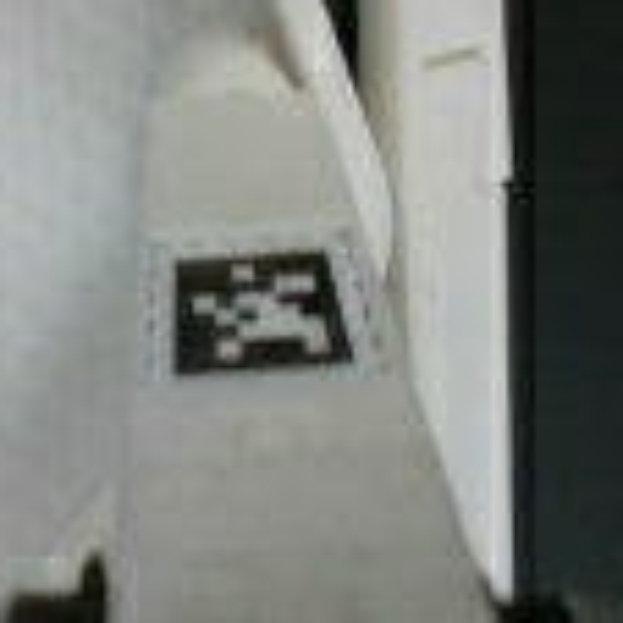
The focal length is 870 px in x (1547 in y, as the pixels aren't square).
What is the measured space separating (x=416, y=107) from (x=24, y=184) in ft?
0.27

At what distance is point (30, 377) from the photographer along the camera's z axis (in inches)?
7.36

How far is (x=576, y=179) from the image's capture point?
0.697 feet

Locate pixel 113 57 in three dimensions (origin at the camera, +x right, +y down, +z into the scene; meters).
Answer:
(-0.042, -0.030, 0.179)

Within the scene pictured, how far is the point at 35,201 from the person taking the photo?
0.18 metres

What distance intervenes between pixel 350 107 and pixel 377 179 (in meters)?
0.01

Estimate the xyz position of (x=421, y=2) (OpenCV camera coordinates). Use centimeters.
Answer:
(2.1, -3.3, 16.6)

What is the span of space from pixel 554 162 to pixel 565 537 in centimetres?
5.5

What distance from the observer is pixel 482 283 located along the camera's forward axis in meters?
0.18

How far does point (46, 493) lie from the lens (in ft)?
0.61

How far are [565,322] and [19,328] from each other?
0.13 metres

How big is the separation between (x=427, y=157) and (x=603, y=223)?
2.57 inches

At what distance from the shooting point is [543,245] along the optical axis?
213mm

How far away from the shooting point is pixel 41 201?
0.18 meters

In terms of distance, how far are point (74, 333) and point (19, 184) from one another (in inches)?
0.86

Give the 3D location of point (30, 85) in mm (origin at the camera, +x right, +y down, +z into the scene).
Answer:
(-59, -26, 176)

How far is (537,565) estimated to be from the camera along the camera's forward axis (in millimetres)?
229

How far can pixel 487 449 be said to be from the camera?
186mm
